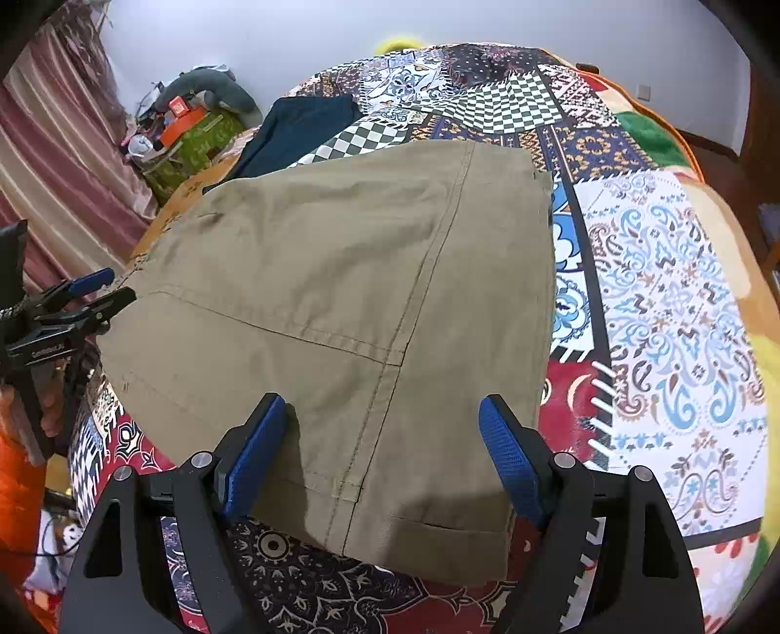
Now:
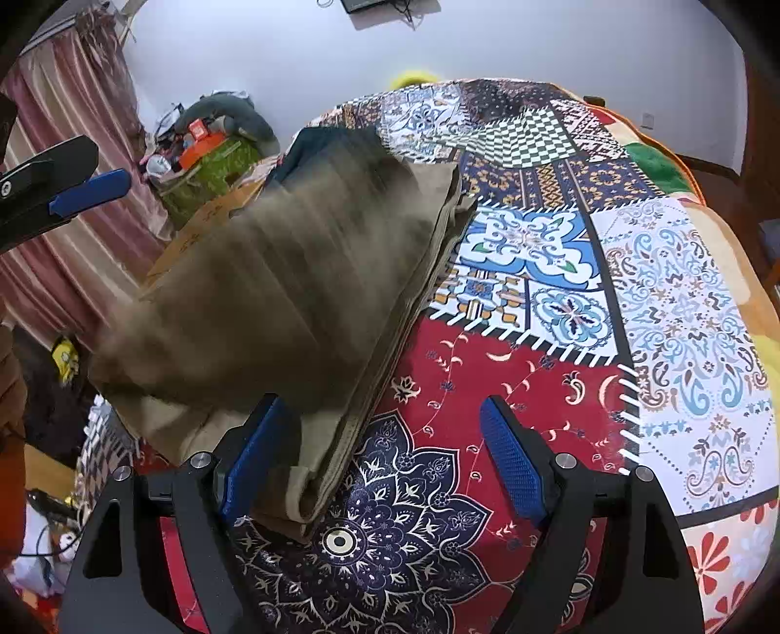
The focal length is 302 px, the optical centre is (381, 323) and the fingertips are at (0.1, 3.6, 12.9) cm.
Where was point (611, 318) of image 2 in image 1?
[590, 304]
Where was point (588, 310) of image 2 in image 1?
[564, 294]
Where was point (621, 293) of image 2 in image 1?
[604, 276]
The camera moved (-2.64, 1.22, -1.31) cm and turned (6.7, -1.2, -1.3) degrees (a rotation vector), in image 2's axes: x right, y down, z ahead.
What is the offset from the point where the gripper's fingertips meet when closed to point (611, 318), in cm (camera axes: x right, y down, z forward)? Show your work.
Match in image 1: (590, 304)
Lens distortion: large, but it mostly cancels out here
Without the rotation = (590, 304) rotated by (-6.7, 1.2, 1.3) degrees = (600, 344)
Parallax in y = 344 - 318 = 26 px
Pixels from centre = 344 - 323 = 21 px
Depth = (focal length * move down - pixels from centre * move ahead) / parallax = (302 * 1.22 - 21 * (-1.31)) / 26 = (368.44 - (-27.51)) / 26 = 395.95 / 26 = 15.2 cm
Right of the camera: about 14.8 cm
Down from the camera: about -0.3 cm
From the fingertips = (right, down, depth) - fingertips = (14.8, -0.3, 15.2) - (0.1, 3.6, 12.9) = (14.7, -3.9, 2.3) cm
Between the fingers? no
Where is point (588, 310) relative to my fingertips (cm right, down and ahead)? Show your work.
Match in image 1: (564, 294)
Lens distortion: too large to triangulate
Depth: about 17.1 cm
Right of the camera: about 14.2 cm
Down from the camera: about -0.9 cm
From the fingertips = (right, down, depth) - fingertips = (14.2, -0.9, 17.1) - (0.1, 3.6, 12.9) = (14.1, -4.5, 4.2) cm
Between the fingers? no
